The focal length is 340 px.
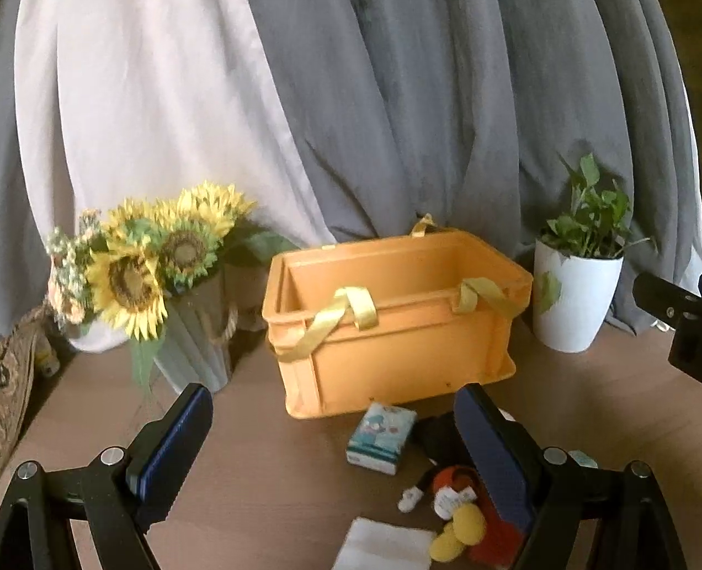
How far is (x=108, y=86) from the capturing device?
1.110 ft

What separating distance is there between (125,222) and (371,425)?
325 millimetres

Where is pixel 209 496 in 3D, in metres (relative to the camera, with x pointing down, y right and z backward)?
(0.216, -0.142, -0.275)

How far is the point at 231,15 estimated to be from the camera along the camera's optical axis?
0.373 meters

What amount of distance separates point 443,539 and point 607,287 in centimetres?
36.8

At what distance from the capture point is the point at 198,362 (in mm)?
389

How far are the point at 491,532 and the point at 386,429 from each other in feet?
0.515

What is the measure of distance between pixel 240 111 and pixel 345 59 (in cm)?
15.3

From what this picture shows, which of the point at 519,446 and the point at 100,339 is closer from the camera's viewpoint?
the point at 519,446

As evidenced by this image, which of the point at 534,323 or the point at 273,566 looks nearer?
the point at 273,566

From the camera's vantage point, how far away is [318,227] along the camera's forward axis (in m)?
0.537

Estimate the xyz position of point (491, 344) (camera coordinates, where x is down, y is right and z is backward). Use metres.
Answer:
(0.068, 0.166, -0.373)

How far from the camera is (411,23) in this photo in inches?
14.16

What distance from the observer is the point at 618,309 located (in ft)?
1.506

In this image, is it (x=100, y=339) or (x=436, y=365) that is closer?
(x=436, y=365)

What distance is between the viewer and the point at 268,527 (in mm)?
247

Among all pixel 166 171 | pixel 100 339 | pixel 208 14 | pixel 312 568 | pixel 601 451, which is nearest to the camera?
pixel 312 568

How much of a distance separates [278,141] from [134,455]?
0.498 meters

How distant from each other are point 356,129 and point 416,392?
341 mm

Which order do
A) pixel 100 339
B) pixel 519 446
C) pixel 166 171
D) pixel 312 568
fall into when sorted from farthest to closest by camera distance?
pixel 100 339
pixel 166 171
pixel 312 568
pixel 519 446

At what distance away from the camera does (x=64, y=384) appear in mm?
430

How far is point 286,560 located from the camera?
0.215 m

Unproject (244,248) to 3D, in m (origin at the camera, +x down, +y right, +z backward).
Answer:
(-0.049, -0.141, -0.435)
